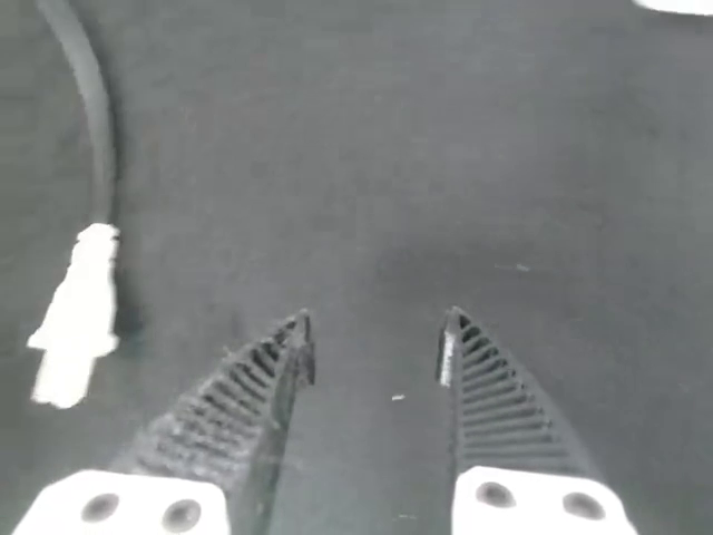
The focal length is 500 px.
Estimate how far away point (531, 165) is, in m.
0.163
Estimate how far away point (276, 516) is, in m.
0.156
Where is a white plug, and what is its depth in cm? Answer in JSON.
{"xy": [75, 333], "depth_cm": 14.8}
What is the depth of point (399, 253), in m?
0.160
